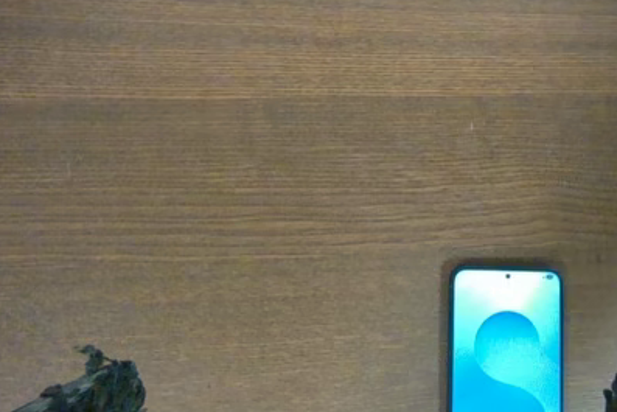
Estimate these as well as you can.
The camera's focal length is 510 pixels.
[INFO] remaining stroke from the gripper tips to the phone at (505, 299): 20.4 cm.
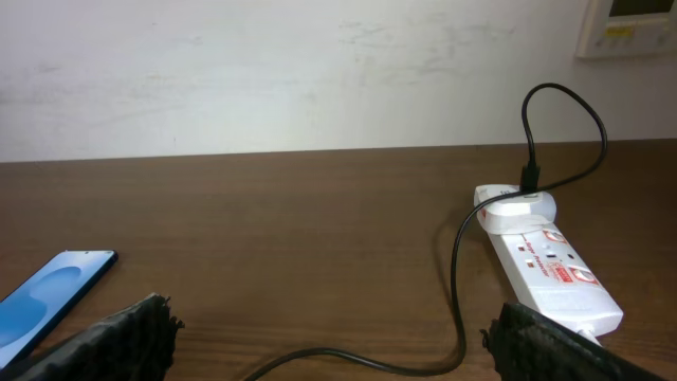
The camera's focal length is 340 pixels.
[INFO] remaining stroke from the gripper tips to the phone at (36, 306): 17.5 cm.
